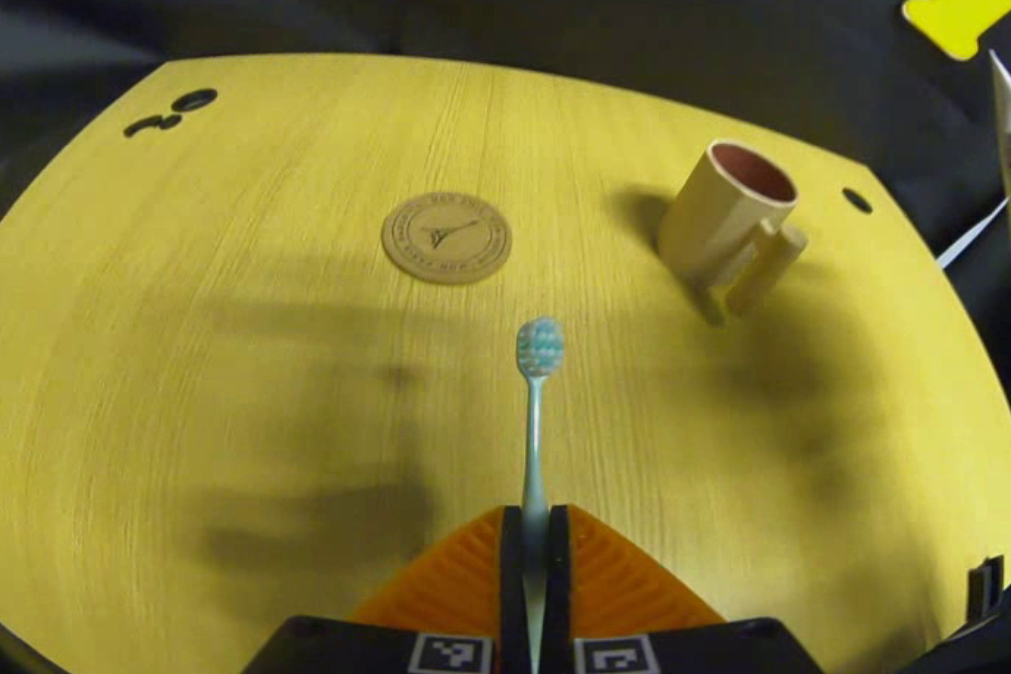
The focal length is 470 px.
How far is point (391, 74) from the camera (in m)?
0.444
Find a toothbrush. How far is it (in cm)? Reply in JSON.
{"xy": [537, 339], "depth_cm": 16.6}
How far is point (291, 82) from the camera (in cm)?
39.7
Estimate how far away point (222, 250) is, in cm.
25.9
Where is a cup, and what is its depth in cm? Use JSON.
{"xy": [727, 241], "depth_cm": 30.7}
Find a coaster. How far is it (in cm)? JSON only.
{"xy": [446, 229], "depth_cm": 31.8}
